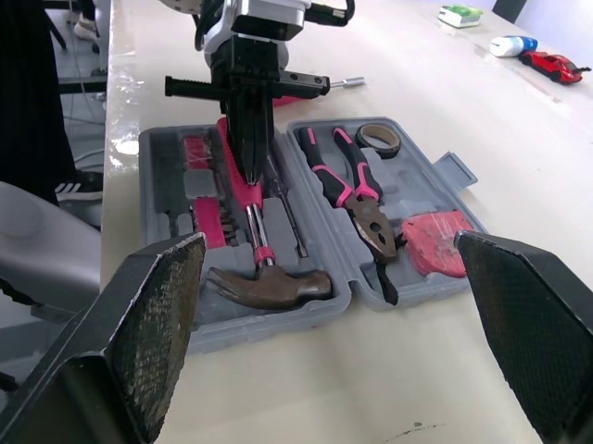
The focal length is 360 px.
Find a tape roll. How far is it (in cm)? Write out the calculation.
Position in the image: (378, 138)
Endpoints: (359, 128), (398, 149)
Size in pixels = sqrt((398 - 359)^2 + (149 - 128)^2) = 44 px
Real size ≈ 4.3 cm
Distance = focal length * real size / size in pixels = 360 * 4.3 / 44 = 35.2 cm
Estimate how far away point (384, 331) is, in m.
0.226
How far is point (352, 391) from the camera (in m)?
0.201
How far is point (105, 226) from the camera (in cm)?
25.6
